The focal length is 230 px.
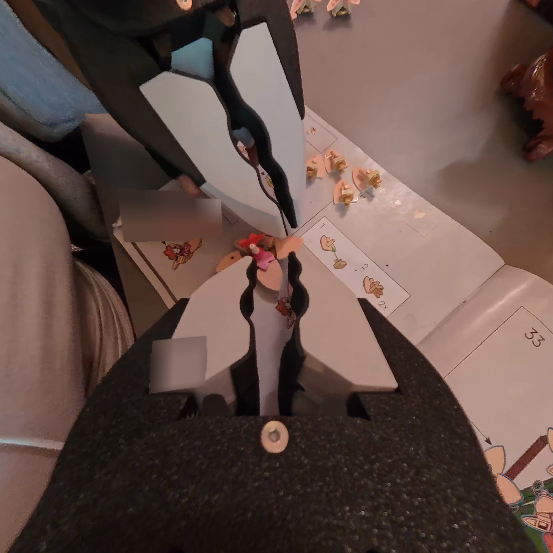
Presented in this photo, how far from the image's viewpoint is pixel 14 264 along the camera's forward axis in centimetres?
12.4

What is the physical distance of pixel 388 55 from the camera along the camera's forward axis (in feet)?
0.629

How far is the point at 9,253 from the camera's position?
12.5 centimetres

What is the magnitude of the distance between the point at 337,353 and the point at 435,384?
0.027 m

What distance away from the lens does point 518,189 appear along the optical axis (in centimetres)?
15.1

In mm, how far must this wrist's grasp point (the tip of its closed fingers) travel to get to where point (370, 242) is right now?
65

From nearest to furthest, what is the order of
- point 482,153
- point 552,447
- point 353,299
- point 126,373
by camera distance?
point 126,373
point 353,299
point 552,447
point 482,153

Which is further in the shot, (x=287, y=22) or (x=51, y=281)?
(x=51, y=281)

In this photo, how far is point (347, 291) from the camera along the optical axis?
9.8 cm

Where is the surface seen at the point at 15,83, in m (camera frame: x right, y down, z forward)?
(-0.174, -0.129, 0.155)

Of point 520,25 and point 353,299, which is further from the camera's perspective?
point 520,25

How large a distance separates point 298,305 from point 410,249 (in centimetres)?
9.4

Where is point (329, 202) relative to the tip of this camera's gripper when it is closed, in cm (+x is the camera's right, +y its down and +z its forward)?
(3.9, -4.2, 2.1)

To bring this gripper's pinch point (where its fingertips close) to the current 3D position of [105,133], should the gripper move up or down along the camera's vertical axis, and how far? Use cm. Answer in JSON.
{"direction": "up", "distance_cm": 11.8}

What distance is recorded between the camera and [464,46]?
0.607ft

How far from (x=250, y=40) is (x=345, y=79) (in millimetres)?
127

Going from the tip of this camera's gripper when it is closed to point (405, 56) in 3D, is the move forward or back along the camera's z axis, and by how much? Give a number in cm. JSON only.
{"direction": "forward", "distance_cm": 4.6}

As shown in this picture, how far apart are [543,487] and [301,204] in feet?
0.606

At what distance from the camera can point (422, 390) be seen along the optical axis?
2.44 inches

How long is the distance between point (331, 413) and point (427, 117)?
0.704 feet

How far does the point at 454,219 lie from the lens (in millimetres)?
150

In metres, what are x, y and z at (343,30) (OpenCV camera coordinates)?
(0.059, -0.218, 0.205)

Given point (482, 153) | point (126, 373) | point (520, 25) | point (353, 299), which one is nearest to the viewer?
point (126, 373)

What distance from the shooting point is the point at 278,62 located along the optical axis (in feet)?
0.357

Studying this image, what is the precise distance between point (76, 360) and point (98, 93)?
13.9 cm

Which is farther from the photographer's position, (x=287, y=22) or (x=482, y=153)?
(x=482, y=153)

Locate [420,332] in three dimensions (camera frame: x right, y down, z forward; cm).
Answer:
(8.4, 3.2, 13.5)
